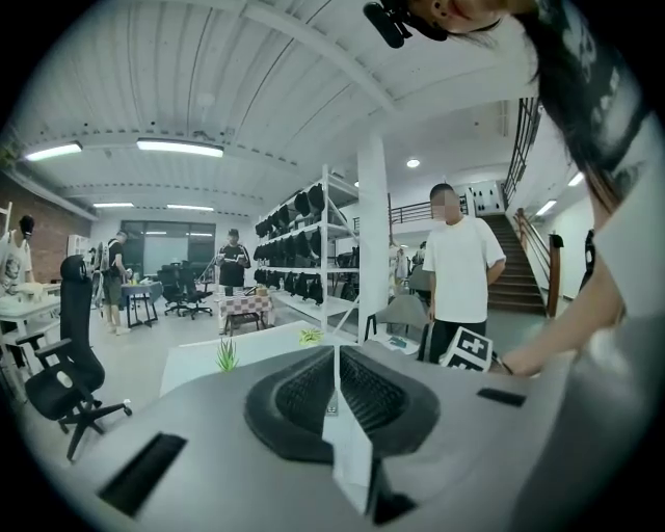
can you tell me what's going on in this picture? it's a wide fisheye view of a big indoor workspace with several people standing around, office chairs, a rack of dark gear, a staircase and part of a gripper in the foreground.
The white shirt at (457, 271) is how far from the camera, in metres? 0.75 meters
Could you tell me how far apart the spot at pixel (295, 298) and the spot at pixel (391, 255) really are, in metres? 1.29 meters
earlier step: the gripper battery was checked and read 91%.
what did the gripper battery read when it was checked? 91%
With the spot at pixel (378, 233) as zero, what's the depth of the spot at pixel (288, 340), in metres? -0.92 meters
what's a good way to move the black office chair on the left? roll it gently on its wheels
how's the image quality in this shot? it's well lit by the ceiling lights but a bit soft and distorted by the fisheye lens, with dark corners.
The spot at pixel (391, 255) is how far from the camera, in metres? 1.72 meters
